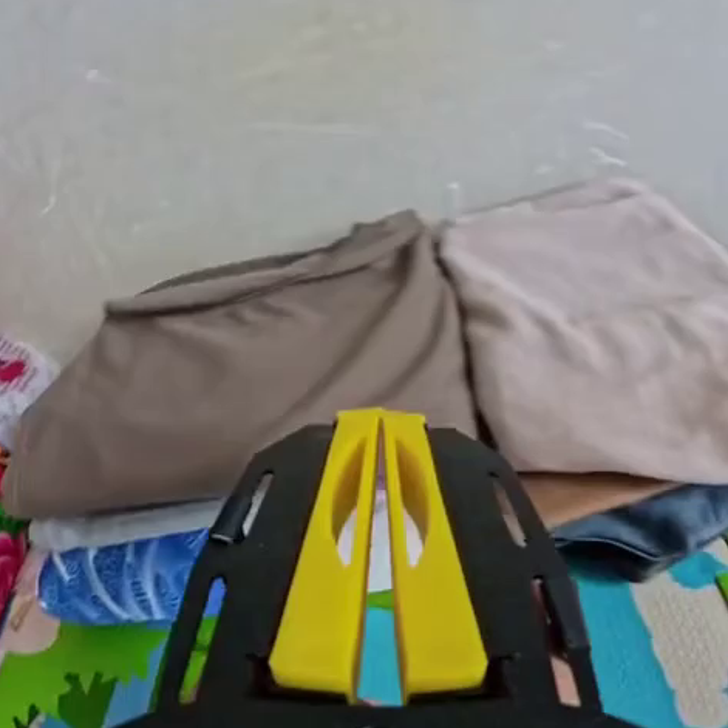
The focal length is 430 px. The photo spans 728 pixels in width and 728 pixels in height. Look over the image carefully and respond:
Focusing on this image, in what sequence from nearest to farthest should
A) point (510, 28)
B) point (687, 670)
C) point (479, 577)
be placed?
point (479, 577) < point (687, 670) < point (510, 28)

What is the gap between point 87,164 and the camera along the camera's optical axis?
0.514m

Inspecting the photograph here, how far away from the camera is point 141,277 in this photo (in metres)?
0.608

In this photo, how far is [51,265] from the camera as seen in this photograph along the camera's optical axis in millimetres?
577

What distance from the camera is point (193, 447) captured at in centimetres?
33.7

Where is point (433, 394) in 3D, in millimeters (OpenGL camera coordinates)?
(58, -25, -356)

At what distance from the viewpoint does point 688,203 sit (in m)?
0.601

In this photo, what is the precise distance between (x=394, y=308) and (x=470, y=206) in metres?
0.272

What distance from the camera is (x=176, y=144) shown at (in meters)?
0.521

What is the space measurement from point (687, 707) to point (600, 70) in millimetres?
749

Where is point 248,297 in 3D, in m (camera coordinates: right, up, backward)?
(-0.138, 0.080, -0.507)

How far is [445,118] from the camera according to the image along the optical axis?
53.9cm

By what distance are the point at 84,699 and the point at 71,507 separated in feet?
0.645

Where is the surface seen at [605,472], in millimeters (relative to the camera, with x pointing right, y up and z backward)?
(173, -75, -275)

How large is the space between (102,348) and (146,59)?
0.379m

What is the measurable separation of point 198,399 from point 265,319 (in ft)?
0.421

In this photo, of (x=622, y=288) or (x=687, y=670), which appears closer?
(x=687, y=670)

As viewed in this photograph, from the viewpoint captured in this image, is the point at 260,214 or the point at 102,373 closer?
the point at 102,373

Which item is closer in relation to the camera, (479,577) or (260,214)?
(479,577)

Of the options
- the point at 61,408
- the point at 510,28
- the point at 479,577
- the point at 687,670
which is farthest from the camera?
the point at 510,28

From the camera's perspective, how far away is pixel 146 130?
505 mm

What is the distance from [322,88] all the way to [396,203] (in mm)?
187

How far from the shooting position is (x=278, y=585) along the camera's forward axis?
0.070 metres
